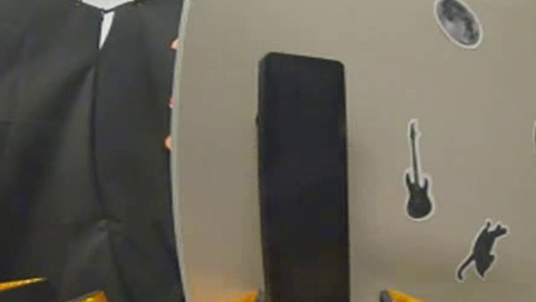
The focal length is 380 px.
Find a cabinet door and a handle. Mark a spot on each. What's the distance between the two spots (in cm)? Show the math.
Cabinet door: at (390, 102), depth ~ 19.7 cm
Handle: at (304, 204), depth ~ 15.0 cm
Offset across the image ~ 6.8 cm
Depth offset = 19.7 - 15.0 = 4.7 cm
Distance = sqrt(offset across the image**2 + depth offset**2) = sqrt(6.8**2 + 4.7**2) = 8.3 cm
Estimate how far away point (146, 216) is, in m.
1.070
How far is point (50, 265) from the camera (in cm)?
86.9
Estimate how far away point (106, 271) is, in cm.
98.5
